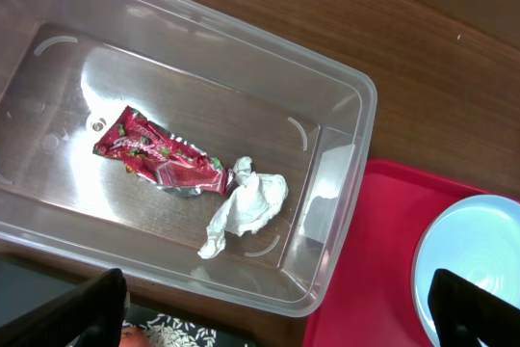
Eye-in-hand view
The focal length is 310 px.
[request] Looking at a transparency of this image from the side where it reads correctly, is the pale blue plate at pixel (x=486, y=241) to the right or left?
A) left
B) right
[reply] B
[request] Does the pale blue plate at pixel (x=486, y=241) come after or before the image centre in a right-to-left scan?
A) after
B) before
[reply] B
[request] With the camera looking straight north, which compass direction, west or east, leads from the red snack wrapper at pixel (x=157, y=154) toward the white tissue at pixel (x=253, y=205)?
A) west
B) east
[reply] B
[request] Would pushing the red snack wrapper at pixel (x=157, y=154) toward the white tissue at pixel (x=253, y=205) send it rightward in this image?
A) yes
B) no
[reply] A
